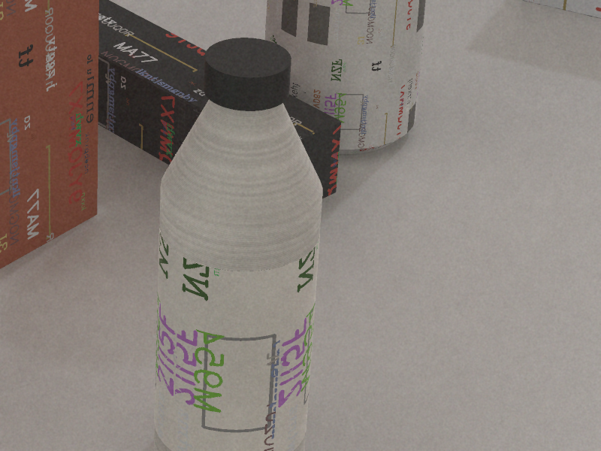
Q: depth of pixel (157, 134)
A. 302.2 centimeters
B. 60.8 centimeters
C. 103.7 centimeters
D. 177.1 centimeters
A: C
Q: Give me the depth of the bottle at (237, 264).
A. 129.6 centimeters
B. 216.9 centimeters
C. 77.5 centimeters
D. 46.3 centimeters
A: C
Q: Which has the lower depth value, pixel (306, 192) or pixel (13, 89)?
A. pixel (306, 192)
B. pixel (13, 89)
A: A
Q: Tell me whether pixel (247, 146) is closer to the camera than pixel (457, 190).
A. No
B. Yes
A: B
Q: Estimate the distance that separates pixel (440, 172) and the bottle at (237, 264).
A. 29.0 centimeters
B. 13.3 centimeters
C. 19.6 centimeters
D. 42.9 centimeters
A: A
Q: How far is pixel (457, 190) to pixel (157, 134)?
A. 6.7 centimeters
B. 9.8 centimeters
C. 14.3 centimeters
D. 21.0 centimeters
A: C
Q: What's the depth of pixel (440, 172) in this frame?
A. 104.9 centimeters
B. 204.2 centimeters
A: A
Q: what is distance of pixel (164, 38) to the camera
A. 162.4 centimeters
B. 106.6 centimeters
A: B
